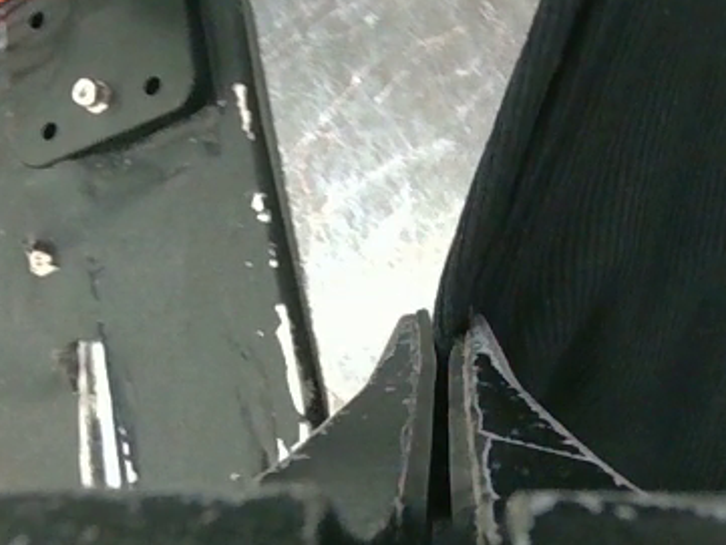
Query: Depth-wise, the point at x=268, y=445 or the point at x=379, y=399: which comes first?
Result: the point at x=379, y=399
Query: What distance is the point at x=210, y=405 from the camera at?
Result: about 25.2 centimetres
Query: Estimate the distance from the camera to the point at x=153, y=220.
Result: about 26.8 centimetres
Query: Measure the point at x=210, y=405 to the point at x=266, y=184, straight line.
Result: about 6.5 centimetres
